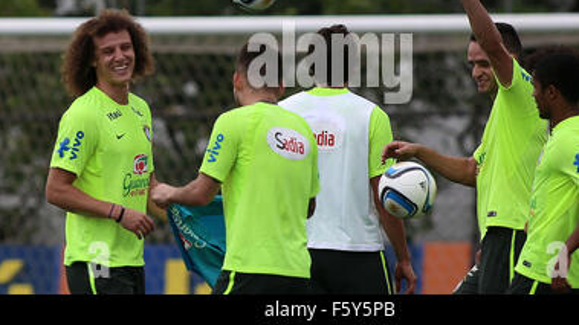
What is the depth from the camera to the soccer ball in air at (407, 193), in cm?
1295.3
